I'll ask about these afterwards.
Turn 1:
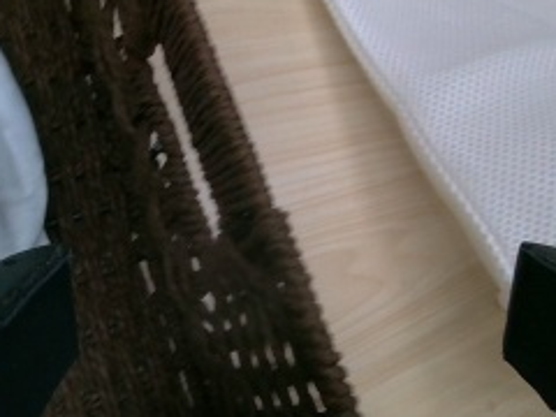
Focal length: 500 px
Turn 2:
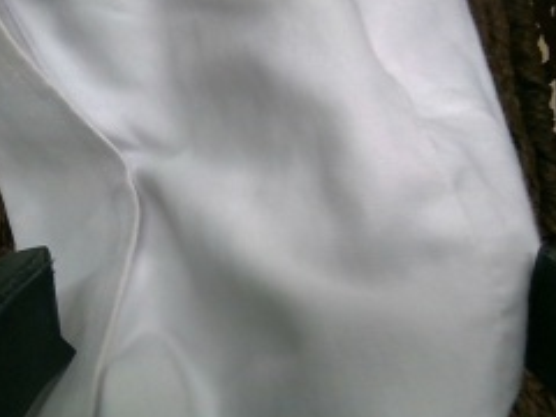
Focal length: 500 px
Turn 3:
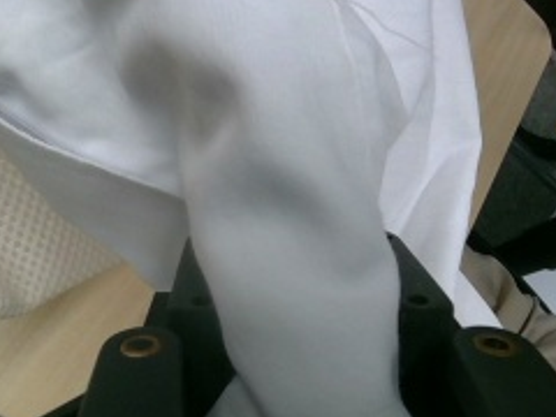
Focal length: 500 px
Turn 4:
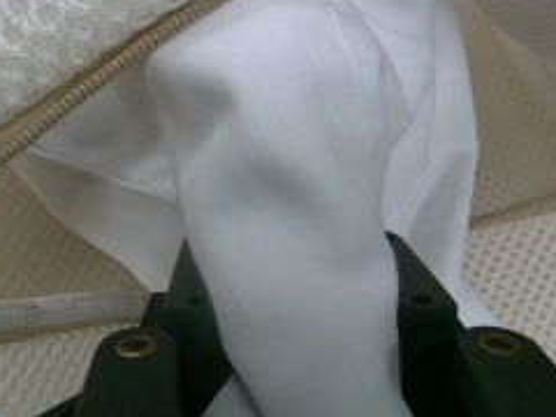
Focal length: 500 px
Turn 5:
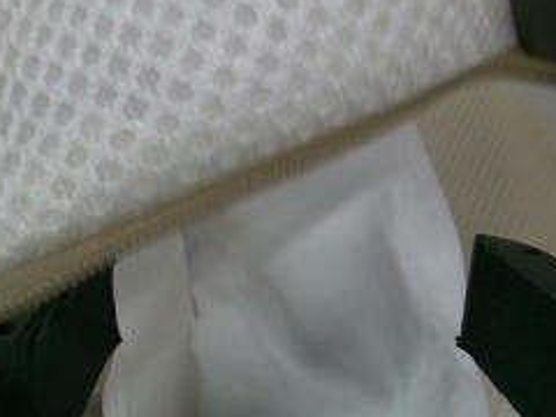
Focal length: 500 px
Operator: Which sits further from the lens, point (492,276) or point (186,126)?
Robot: point (492,276)
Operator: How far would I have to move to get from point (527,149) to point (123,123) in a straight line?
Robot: 212 mm
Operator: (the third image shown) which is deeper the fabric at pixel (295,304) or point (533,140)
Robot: point (533,140)
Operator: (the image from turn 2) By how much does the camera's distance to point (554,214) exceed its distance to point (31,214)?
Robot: 65 mm
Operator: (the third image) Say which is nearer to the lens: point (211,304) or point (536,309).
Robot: point (211,304)
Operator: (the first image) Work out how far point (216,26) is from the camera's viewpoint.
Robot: 293 mm
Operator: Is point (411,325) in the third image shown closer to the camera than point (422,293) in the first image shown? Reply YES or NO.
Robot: YES
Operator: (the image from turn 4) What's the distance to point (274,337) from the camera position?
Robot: 68 mm
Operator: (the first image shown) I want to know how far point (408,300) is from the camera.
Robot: 282 mm
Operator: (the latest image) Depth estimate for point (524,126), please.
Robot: 236 mm
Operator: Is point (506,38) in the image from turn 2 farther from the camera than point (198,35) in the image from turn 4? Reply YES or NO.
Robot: YES
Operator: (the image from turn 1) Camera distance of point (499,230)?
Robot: 244 mm
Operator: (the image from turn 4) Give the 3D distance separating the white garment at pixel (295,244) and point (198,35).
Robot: 34 mm
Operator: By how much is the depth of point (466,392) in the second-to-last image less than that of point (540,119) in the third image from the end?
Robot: 1243 mm
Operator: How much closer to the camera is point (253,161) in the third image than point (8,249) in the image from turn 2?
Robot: 57 mm
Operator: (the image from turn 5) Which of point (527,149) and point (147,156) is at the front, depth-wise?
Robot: point (147,156)
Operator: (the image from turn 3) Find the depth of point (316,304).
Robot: 71 mm
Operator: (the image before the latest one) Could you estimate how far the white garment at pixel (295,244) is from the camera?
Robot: 70 mm
